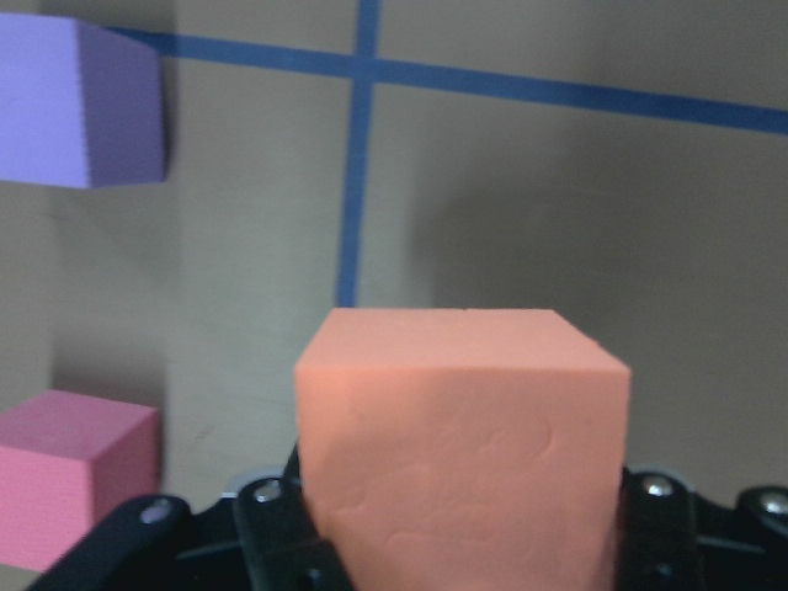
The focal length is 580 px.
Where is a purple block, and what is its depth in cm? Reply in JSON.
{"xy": [80, 85], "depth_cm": 22.0}
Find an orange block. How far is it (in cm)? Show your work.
Pixel: (461, 443)
Edge pixels: (299, 450), (623, 450)
Size in the image = 623 − 299 = 324 px
Physical size ≈ 5.9 cm
Depth = focal length × physical size ÷ size in the image = 580 × 5.9 ÷ 324 = 10.6 cm
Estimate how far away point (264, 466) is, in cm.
29.0
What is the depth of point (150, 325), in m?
0.28
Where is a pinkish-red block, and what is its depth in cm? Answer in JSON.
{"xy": [78, 454], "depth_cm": 25.5}
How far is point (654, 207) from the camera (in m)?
0.25
